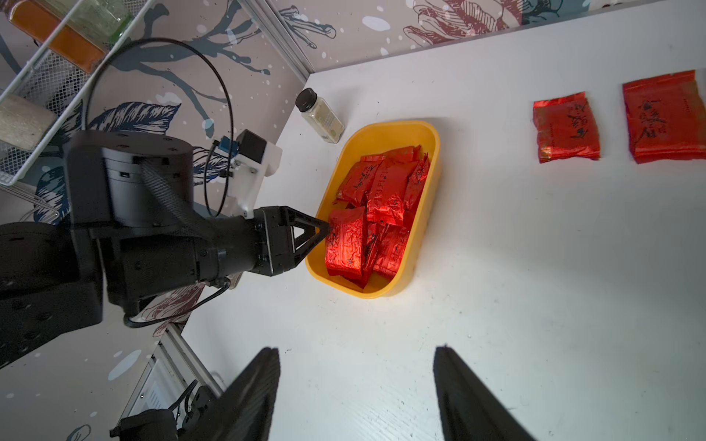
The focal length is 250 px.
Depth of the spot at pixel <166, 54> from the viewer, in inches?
Roughly 19.8 in.
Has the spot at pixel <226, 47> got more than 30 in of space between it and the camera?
No
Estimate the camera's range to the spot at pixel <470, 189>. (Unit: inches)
Looks like 13.7 in.
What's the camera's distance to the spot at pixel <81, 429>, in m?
The spot at pixel <81, 429> sits about 0.507 m away.
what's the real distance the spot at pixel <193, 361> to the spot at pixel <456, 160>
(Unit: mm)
Best guess: 607 mm.
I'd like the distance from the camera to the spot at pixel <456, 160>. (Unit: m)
That's 0.374 m.
